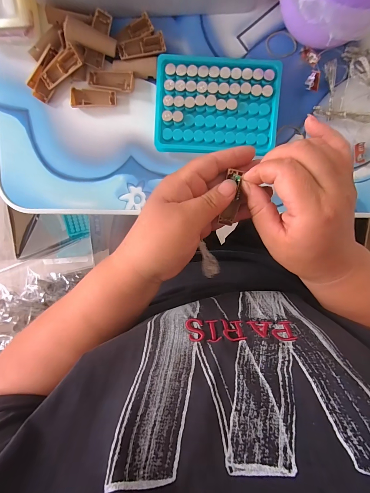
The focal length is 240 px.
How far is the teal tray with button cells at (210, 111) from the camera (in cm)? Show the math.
Edges: (155, 104), (279, 104)
Physical size ≈ 13.7 cm
Apparent size = 279 - 155 = 124 px
Distance = focal length * physical size / apparent size = 240 * 13.7 / 124 = 26.5 cm
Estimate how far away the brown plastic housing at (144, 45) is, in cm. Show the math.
Edges: (118, 54), (164, 41)
Physical size ≈ 5.2 cm
Apparent size = sqrt((164 - 118)^2 + (54 - 41)^2) = 48 px
Distance = focal length * physical size / apparent size = 240 * 5.2 / 48 = 26.0 cm
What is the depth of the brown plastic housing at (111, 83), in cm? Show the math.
Edges: (87, 79), (134, 83)
Physical size ≈ 5.3 cm
Apparent size = sqrt((134 - 87)^2 + (83 - 79)^2) = 47 px
Distance = focal length * physical size / apparent size = 240 * 5.3 / 47 = 27.1 cm
